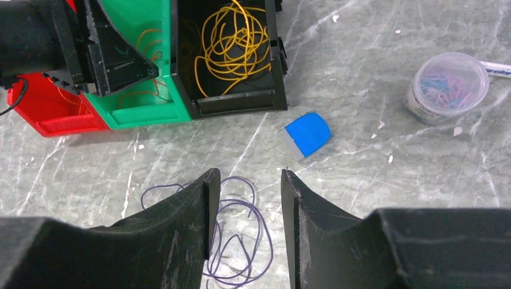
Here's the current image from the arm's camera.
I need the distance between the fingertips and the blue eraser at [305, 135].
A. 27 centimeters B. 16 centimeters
B.

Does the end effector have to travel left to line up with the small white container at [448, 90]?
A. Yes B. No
B.

